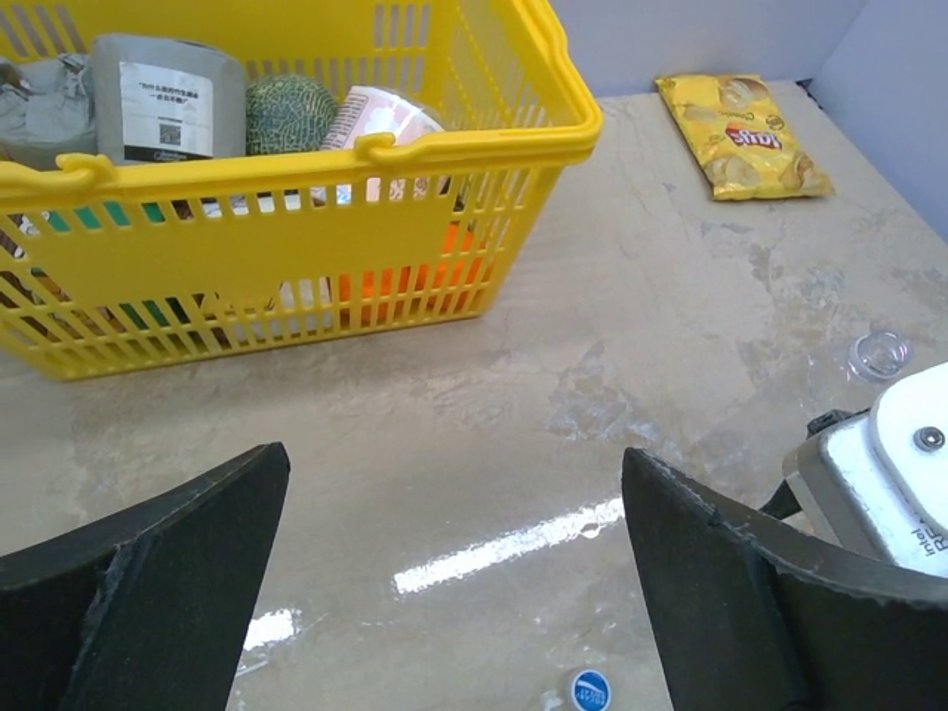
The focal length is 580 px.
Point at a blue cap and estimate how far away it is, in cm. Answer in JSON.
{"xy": [587, 689], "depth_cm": 40.3}
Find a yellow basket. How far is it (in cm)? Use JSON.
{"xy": [126, 277], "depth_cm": 37.2}
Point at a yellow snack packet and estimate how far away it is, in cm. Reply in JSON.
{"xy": [748, 154], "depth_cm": 72.7}
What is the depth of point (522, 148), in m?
0.350
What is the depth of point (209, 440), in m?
0.467
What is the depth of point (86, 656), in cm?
7.2
